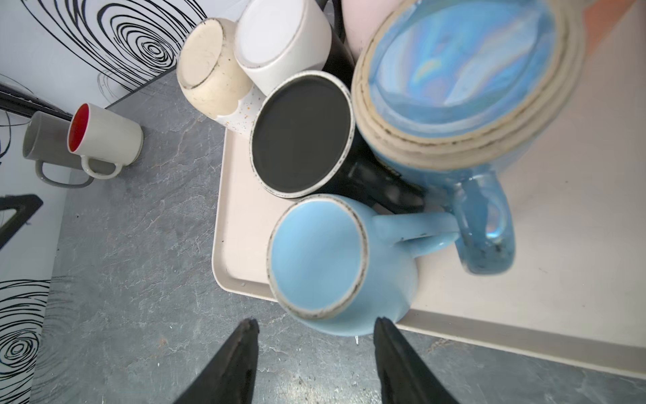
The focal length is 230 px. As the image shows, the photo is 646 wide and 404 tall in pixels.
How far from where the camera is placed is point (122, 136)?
404 millimetres

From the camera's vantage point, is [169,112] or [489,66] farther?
[169,112]

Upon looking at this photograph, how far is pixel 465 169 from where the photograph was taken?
88mm

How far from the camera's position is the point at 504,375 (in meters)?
0.15

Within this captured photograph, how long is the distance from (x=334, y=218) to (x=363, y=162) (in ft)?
0.14

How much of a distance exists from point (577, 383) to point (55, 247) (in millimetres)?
955

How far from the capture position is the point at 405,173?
10.7 centimetres

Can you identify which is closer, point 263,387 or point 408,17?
point 408,17

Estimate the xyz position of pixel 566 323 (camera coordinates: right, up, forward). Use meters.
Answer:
(0.159, -0.073, 0.142)

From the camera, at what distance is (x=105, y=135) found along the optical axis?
382 millimetres

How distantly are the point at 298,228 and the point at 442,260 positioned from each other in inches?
5.07

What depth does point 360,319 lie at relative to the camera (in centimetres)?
10.8

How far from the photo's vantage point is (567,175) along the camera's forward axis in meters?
0.15

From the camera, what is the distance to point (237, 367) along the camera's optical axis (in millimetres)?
70

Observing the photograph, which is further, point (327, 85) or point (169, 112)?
point (169, 112)

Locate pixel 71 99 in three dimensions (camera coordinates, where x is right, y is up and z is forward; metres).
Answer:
(-0.628, 0.246, 0.580)

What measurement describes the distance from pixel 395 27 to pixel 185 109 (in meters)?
0.39
